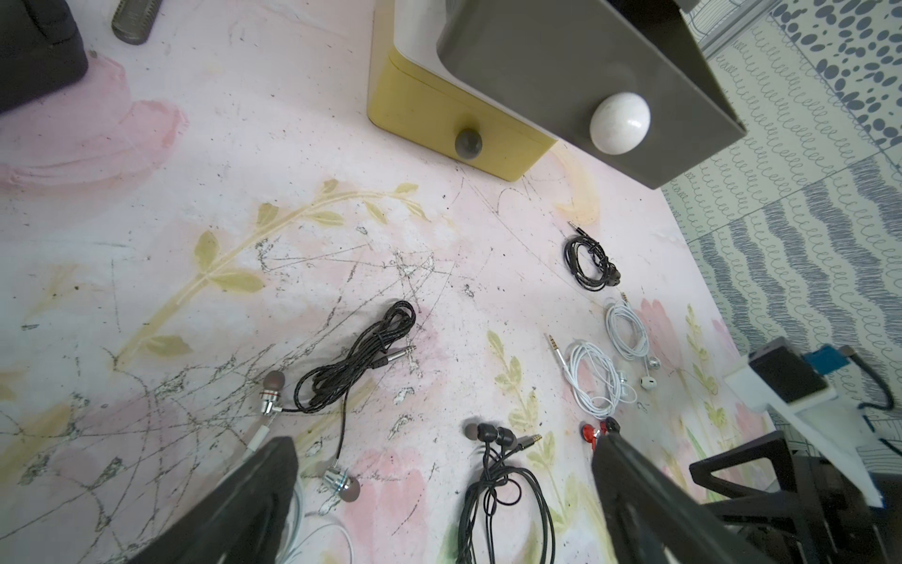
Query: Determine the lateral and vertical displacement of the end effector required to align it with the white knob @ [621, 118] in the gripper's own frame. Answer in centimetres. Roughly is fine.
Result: right 9 centimetres, up 8 centimetres
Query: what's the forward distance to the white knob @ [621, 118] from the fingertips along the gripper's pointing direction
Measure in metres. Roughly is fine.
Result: ~0.12 metres
